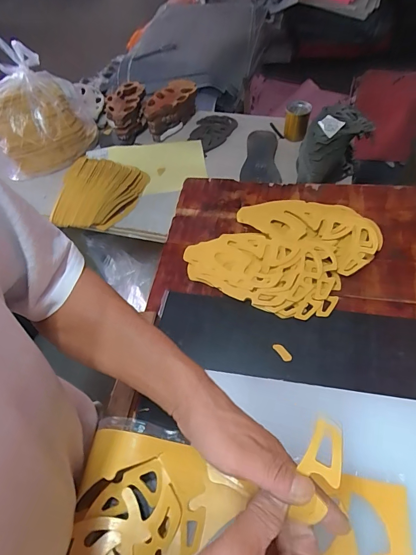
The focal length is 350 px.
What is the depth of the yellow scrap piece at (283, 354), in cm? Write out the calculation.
Edges: (274, 343), (290, 361)
Real size ≈ 3.7 cm
Apparent size = √((290 - 274)² + (361 - 343)²) = 24 px
Distance from the camera = focal length · real size / apparent size = 350 · 3.7 / 24 = 54.0 cm
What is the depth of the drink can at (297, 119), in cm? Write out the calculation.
Edges: (301, 100), (291, 141)
Real size ≈ 12.7 cm
Apparent size = √((301 - 291)² + (141 - 100)²) = 42 px
Distance from the camera = focal length · real size / apparent size = 350 · 12.7 / 42 = 105.8 cm
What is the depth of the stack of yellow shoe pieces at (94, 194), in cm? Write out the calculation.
Edges: (107, 159), (82, 229)
Real size ≈ 20.2 cm
Apparent size = √((107 - 82)² + (229 - 159)²) = 74 px
Distance from the camera = focal length · real size / apparent size = 350 · 20.2 / 74 = 95.5 cm
